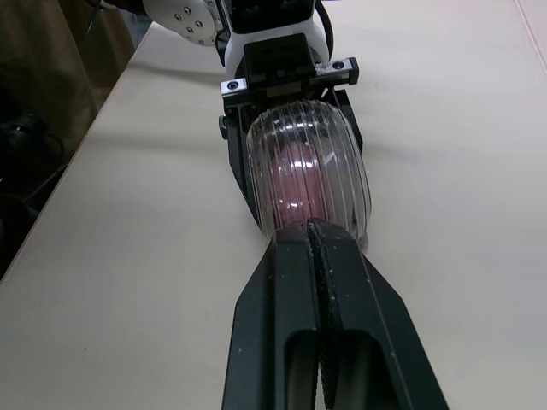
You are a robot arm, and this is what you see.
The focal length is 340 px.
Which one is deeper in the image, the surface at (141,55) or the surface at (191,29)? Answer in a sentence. In terms of distance to the camera, between the surface at (191,29) and the surface at (141,55) the larger belongs to the surface at (141,55).
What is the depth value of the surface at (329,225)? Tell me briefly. The surface at (329,225) sits 8.2 cm from the camera.
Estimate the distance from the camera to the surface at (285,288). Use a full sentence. The camera's distance to the surface at (285,288) comes out to 6.3 cm.
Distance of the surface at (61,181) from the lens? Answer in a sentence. The surface at (61,181) lies at roughly 24.5 cm from the camera.
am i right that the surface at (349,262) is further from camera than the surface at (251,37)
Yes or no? no
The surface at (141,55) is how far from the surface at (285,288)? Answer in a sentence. The direct distance between the surface at (285,288) and the surface at (141,55) works out to 33.1 cm.
